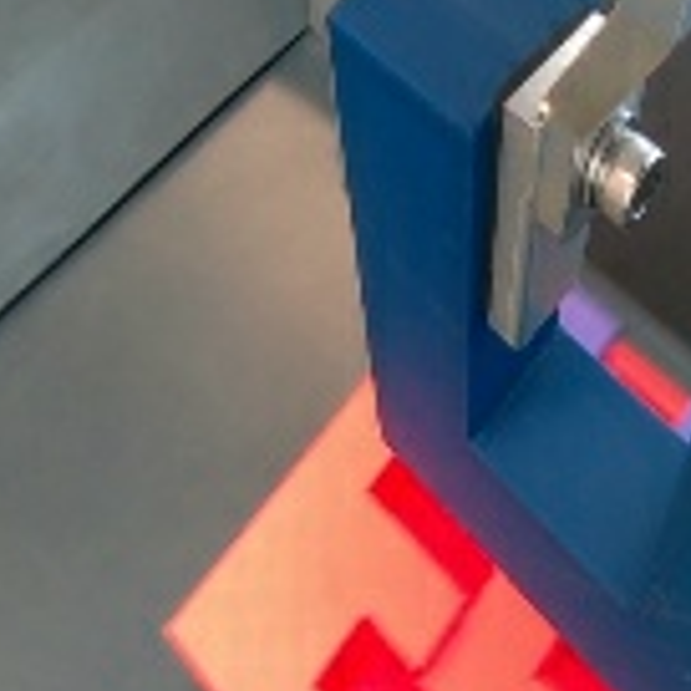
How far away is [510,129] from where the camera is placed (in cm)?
11.4

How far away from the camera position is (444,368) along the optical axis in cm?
15.7

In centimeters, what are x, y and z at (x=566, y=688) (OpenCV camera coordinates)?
(10.4, 12.1, 35.9)

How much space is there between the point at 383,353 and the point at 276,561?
210mm

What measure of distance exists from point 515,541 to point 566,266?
0.060 meters

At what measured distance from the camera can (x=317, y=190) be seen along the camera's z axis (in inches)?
20.96

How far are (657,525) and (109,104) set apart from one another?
0.462 metres

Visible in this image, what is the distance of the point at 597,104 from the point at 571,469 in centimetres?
7.3

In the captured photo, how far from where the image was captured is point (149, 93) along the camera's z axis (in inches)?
21.52

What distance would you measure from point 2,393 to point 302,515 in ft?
0.708

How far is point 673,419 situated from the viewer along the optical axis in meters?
0.378

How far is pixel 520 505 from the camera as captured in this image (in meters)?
0.166

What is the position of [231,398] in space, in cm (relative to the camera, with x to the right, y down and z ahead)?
(-6.6, 2.4, 46.9)

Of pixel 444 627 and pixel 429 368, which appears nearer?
pixel 429 368

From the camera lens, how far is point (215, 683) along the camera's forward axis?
34.6cm

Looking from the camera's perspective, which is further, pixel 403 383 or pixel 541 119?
pixel 403 383

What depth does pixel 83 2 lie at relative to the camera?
530mm

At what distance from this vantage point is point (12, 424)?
1.561ft

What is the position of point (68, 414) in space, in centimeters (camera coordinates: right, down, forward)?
(-16.0, 3.0, 47.5)

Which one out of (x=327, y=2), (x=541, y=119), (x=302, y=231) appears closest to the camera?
(x=541, y=119)

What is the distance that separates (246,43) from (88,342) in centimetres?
19.9

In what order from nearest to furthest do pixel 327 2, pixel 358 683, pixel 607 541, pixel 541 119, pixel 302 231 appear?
pixel 541 119 → pixel 327 2 → pixel 607 541 → pixel 358 683 → pixel 302 231

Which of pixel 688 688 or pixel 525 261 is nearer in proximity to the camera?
pixel 525 261
